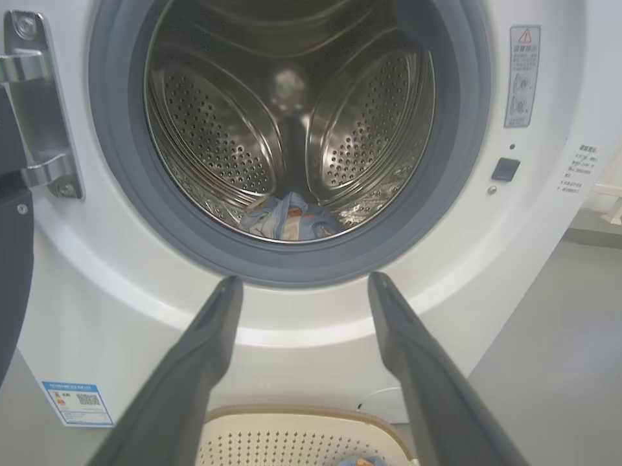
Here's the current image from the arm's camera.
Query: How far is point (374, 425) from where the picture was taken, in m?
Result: 0.384 m.
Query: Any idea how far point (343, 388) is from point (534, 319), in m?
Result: 0.642 m.
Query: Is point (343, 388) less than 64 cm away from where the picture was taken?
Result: Yes.
